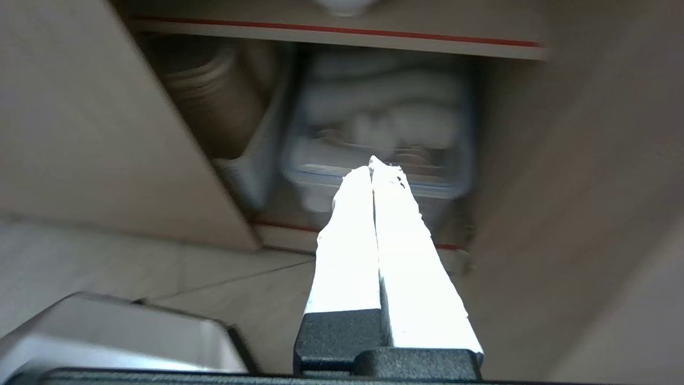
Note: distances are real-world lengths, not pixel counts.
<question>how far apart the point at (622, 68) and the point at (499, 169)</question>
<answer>Roughly 24.1cm</answer>
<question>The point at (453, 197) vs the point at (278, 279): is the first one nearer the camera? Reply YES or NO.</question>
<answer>YES</answer>
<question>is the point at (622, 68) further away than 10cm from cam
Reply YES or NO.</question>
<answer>YES</answer>
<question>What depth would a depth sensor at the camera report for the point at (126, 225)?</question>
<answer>Roughly 72.8cm</answer>
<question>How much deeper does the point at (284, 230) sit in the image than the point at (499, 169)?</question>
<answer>Roughly 22.9cm</answer>
